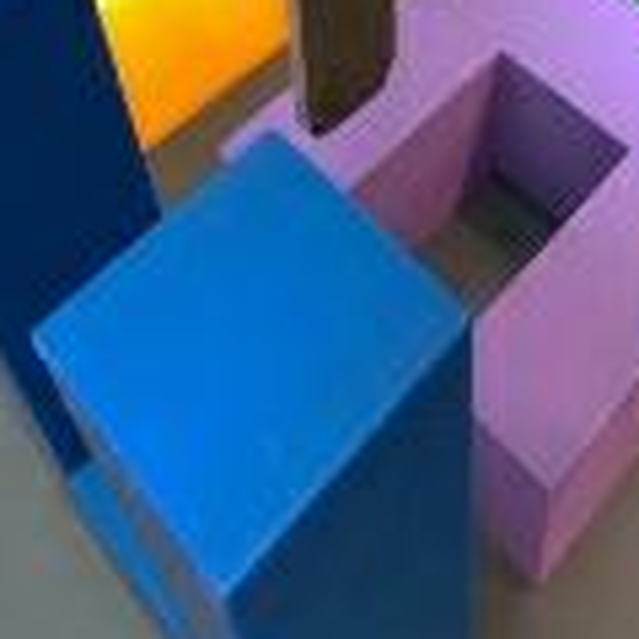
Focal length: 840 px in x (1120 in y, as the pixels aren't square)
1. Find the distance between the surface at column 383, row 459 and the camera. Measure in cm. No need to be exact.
Approximately 8 cm.
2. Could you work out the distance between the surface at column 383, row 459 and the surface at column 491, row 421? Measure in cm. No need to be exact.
Approximately 8 cm.
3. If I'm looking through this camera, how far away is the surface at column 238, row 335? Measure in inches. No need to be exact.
Approximately 3 in.
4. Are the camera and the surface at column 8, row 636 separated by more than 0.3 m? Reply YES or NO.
NO.
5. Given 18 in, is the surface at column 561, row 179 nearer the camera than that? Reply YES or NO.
YES.
